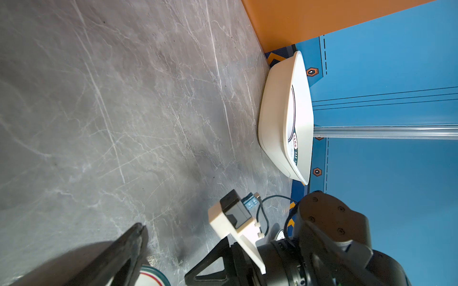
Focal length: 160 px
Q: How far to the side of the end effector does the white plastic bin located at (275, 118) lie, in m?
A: Right: 0.139m
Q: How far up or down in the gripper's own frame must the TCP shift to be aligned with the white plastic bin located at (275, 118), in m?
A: Down: 0.051m
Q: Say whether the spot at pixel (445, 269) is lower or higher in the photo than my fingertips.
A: Lower
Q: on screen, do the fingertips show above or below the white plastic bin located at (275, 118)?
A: Below
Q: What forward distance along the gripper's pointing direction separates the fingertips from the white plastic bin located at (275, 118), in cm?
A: 33.0cm
